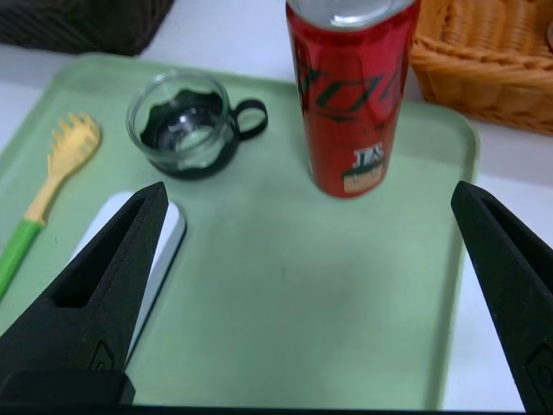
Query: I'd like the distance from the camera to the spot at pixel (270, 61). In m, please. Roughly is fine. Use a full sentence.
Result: From the lens, the spot at pixel (270, 61) is about 0.35 m away.
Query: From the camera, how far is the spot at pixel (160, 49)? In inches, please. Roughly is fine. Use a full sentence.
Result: From the viewpoint of this photo, the spot at pixel (160, 49) is 15 in away.
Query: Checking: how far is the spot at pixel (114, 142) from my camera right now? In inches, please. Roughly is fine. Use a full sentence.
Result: The spot at pixel (114, 142) lies at roughly 13 in from the camera.
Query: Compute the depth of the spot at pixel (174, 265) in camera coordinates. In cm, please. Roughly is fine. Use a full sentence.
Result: The estimated depth of the spot at pixel (174, 265) from the camera is 27 cm.
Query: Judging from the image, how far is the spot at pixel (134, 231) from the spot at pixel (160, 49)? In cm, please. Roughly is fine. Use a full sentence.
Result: A straight line from the spot at pixel (134, 231) to the spot at pixel (160, 49) would be 34 cm long.
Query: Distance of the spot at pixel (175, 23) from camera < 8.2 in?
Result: No.
